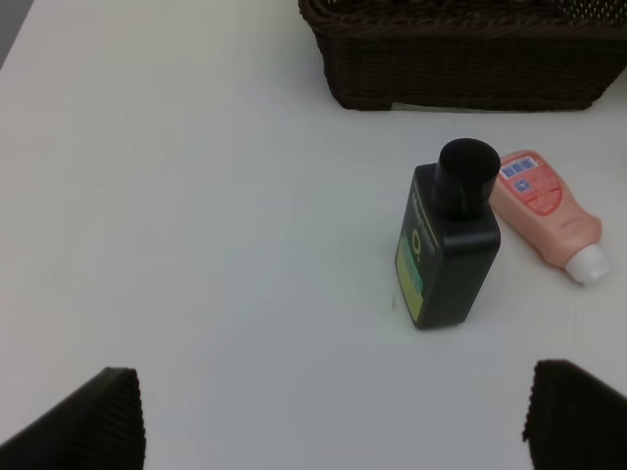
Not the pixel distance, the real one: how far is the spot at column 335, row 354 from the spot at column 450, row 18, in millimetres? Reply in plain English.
Straight-line distance, the spot at column 335, row 354 to the spot at column 450, row 18: 262 millimetres.
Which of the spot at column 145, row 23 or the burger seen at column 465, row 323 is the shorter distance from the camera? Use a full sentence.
I don't see any burger in this image.
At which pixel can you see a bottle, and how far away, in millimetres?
column 449, row 245, 329 millimetres
